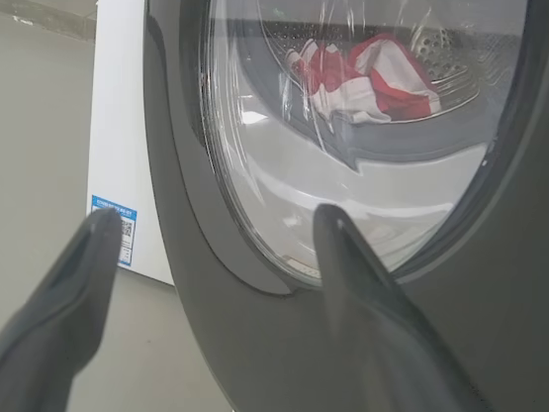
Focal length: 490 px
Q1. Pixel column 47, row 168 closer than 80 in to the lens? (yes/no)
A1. yes

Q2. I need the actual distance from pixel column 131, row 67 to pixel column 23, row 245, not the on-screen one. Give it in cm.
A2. 38 cm

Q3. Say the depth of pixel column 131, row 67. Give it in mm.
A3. 507 mm

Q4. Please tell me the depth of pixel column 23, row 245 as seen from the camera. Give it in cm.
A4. 72 cm

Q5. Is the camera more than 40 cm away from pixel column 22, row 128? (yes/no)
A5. yes

